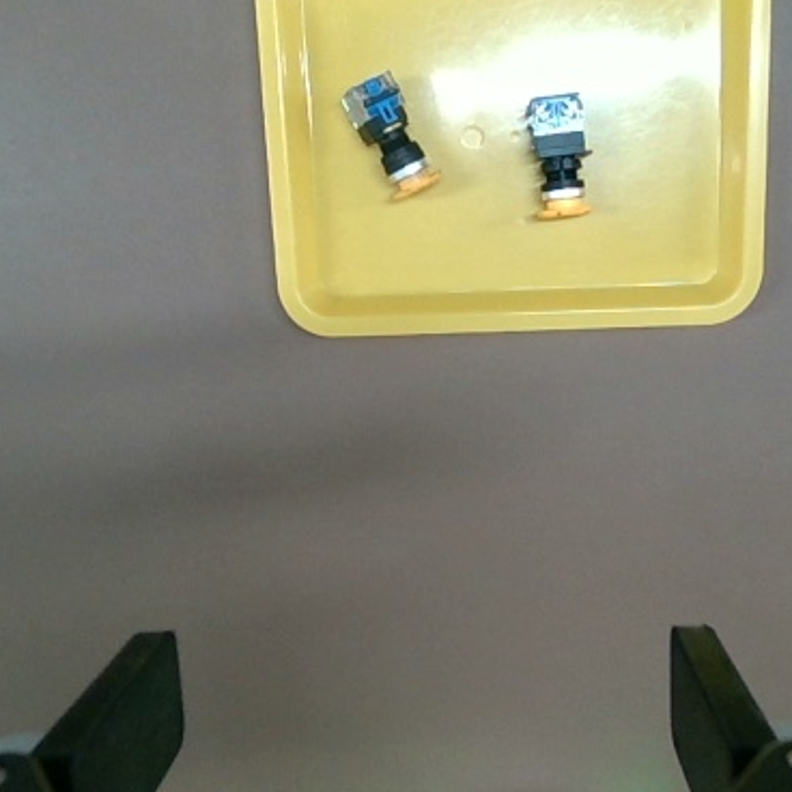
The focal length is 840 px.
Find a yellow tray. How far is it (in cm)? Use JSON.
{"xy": [635, 13], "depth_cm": 55.6}
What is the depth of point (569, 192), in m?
0.55
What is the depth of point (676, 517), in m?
0.63
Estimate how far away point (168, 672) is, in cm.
14.7
